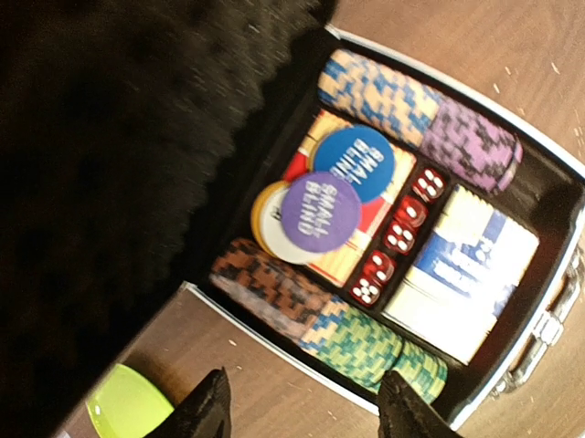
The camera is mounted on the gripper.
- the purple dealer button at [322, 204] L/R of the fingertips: right
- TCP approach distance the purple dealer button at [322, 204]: 100 mm
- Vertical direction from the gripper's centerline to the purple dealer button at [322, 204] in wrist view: up
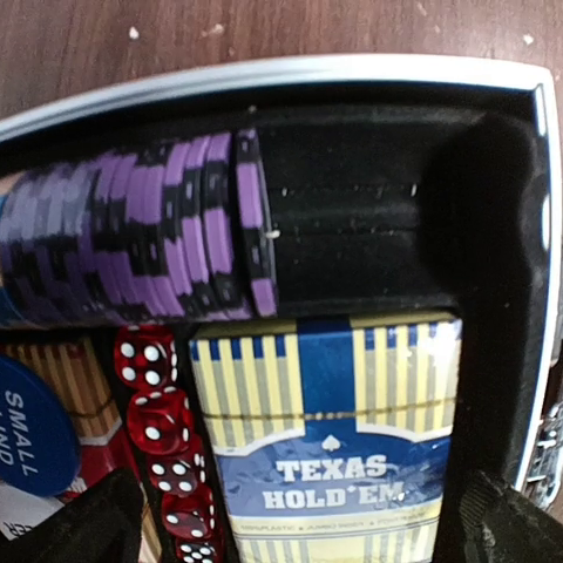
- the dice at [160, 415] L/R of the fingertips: left
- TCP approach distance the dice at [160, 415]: 13 mm
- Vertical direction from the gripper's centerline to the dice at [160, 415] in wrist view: up
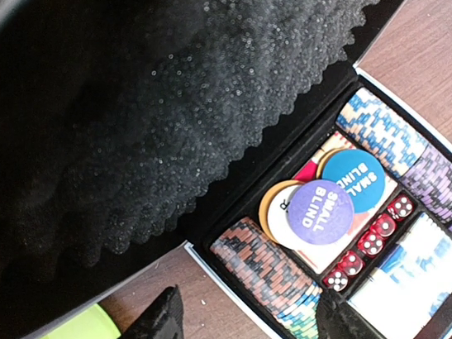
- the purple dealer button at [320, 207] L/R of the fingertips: right
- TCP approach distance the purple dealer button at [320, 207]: 94 mm
